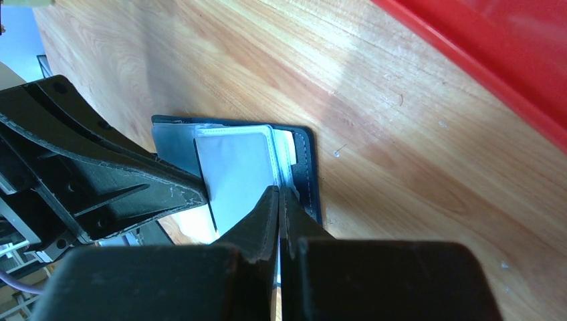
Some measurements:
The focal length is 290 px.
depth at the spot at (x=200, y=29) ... 6.4in
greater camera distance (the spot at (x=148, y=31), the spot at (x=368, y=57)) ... the spot at (x=148, y=31)
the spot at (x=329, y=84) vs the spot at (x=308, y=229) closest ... the spot at (x=308, y=229)
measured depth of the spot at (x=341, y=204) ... 5.2in
